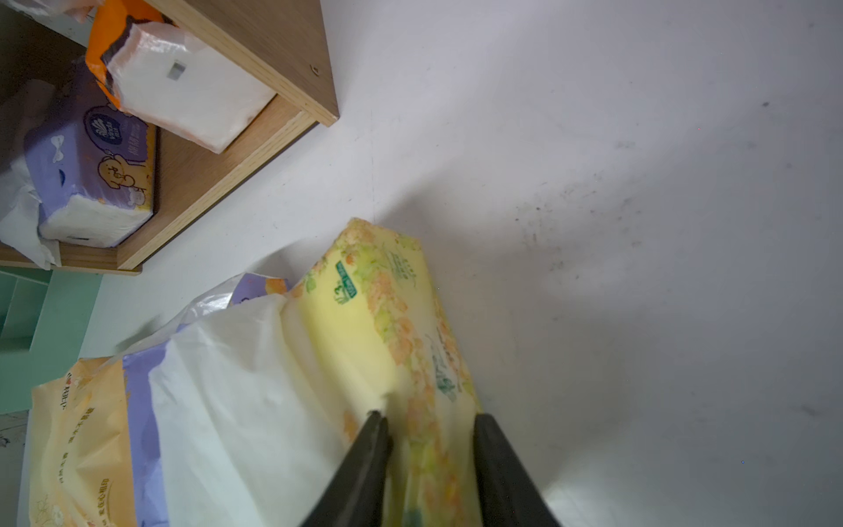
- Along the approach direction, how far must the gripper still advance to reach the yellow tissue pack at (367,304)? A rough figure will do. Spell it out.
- Two centimetres.
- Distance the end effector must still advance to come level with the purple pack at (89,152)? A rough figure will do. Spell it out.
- Nineteen centimetres.
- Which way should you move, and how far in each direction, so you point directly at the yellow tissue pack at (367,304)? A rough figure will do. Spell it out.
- Left by two centimetres, up by three centimetres.
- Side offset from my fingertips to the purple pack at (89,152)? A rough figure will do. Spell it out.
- Left by twenty-seven centimetres.
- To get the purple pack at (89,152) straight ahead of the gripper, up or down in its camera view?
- Up.
